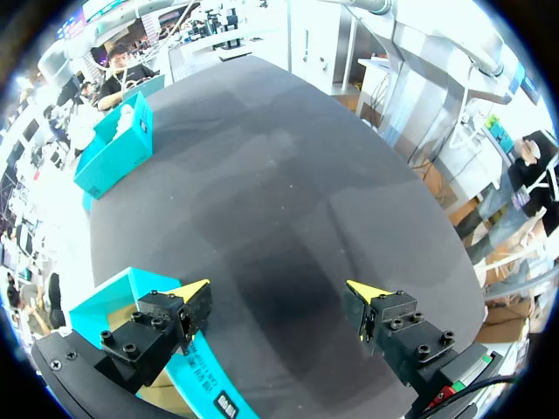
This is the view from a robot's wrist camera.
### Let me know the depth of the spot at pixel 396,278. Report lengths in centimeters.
30.4 centimeters.

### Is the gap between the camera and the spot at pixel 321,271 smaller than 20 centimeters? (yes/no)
No.

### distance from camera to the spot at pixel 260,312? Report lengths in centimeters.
29.6 centimeters.

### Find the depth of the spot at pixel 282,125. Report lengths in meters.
0.488 meters.

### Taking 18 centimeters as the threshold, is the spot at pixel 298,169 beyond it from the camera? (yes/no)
Yes.

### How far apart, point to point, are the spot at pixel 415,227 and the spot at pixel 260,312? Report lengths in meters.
0.383 meters.

